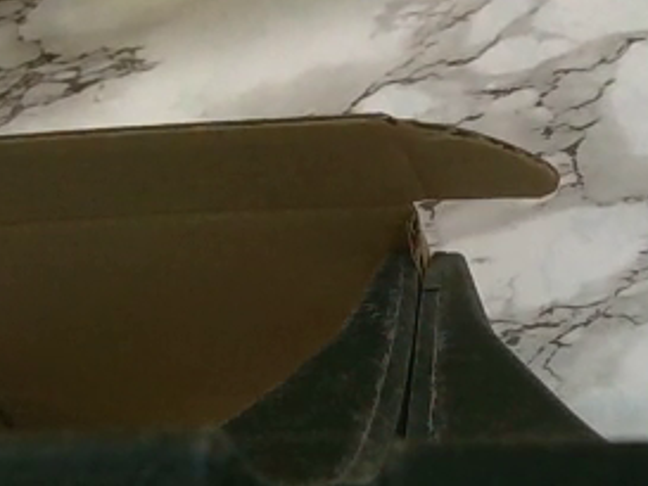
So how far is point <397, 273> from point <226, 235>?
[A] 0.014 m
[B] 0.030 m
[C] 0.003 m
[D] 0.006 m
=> B
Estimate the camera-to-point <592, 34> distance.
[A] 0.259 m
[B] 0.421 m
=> A
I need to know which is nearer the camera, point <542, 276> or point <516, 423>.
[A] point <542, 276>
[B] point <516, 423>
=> B
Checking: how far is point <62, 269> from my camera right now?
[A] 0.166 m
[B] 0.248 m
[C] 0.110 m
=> A
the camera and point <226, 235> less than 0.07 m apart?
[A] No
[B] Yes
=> A
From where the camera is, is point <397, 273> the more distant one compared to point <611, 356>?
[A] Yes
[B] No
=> B
